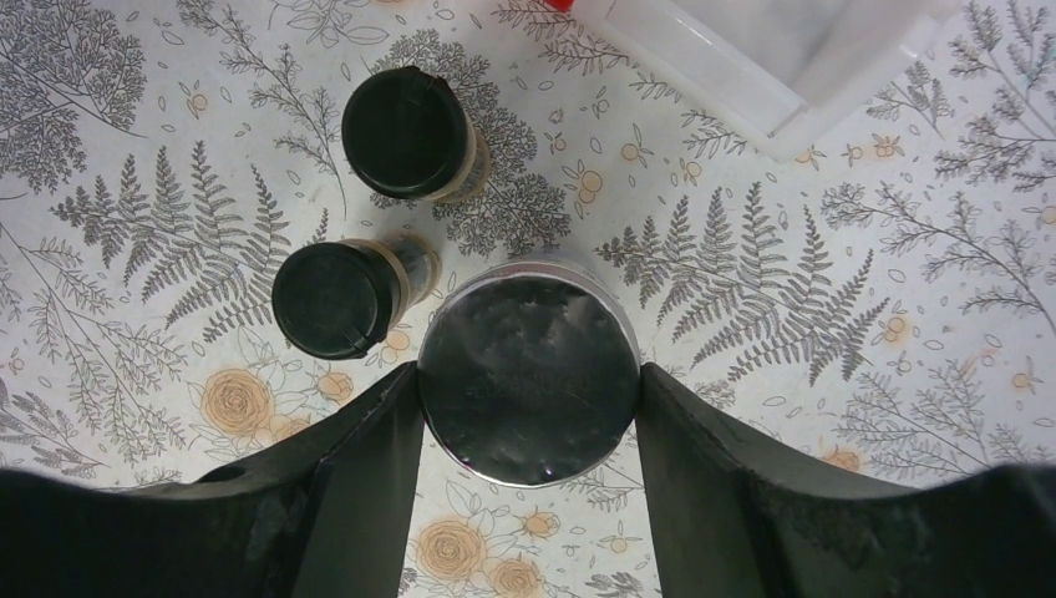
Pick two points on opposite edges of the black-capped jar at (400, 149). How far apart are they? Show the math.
Physical span ≈ 4.0 cm
Edges: (359, 177), (462, 109)
Apparent span = √((462 − 359)² + (177 − 109)²) = 123 px
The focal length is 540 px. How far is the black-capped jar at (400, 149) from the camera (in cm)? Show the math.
Depth = focal length × physical span ÷ apparent span = 540 × 4.0 ÷ 123 = 17.6 cm
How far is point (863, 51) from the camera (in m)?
0.211
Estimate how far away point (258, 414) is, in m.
0.300
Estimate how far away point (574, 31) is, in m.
0.265
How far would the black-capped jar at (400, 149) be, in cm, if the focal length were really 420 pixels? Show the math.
Depth = focal length × physical span ÷ apparent span = 420 × 4.0 ÷ 123 = 13.7 cm
